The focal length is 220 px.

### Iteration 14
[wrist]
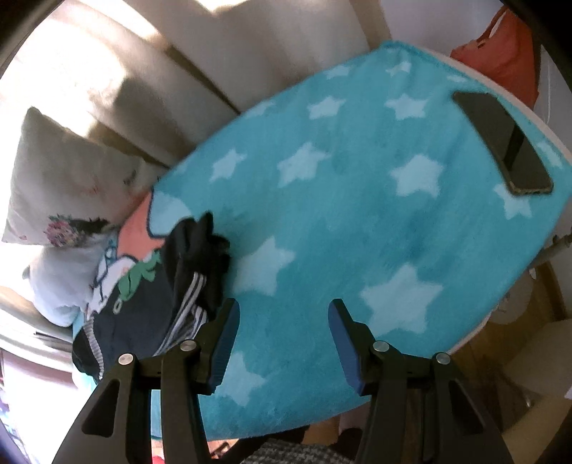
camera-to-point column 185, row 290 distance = 0.178 m.
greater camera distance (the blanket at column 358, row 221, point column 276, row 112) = Point column 276, row 112.
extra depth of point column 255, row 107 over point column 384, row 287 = 0.163 m.
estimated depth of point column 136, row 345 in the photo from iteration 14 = 0.215 m.

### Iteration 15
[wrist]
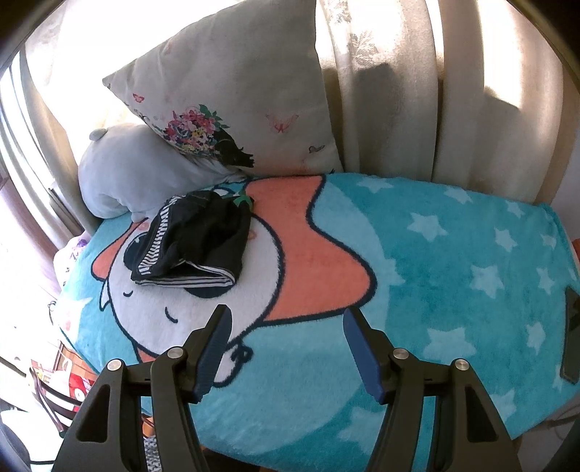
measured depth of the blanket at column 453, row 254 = 0.229 m.
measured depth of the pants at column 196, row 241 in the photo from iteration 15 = 0.260 m.
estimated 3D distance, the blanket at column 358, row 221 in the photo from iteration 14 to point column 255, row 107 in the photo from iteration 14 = 0.269 m.
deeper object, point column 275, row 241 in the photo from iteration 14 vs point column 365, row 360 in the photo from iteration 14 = Point column 275, row 241 in the photo from iteration 14.
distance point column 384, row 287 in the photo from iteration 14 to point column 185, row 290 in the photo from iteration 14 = 0.163 m.
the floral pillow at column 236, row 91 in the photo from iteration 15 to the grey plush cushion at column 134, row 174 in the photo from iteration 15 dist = 0.265 m.
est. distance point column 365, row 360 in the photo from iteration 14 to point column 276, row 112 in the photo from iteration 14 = 0.317 m.
